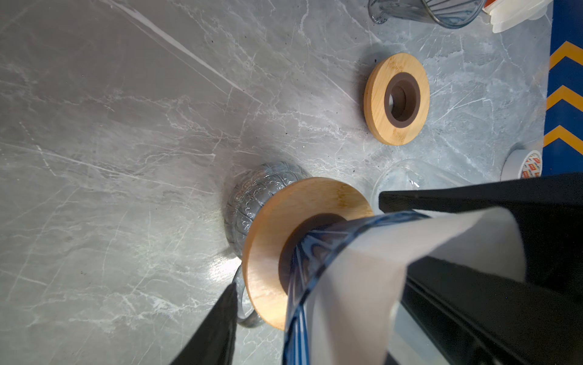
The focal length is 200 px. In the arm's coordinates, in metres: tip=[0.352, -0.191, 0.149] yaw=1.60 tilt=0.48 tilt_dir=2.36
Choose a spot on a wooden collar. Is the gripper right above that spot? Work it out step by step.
Wooden collar: pixel (277, 221)
Spot straight below the gripper: (265, 263)
Error right in the picture: about 0.008 m
Error up in the picture: about 0.024 m
Picture right, in the arm's axes = (cos(yaw), sin(yaw)) = (cos(1.60), sin(1.60)) = (-0.029, 1.000)
Picture up, in the arm's axes = (-sin(yaw), cos(yaw)) = (-1.000, -0.029)
Move = error right * picture right + error up * picture up = 0.008 * (-0.029, 1.000) + 0.024 * (-1.000, -0.029) = (-0.024, 0.007) m
Target = tip + move = (0.352, -0.191) + (-0.024, 0.007) = (0.328, -0.184) m
Distance to move = sqrt((-0.024)^2 + 0.007^2) = 0.025 m
Lined up (within 0.02 m)? 0.025 >= 0.02, so no
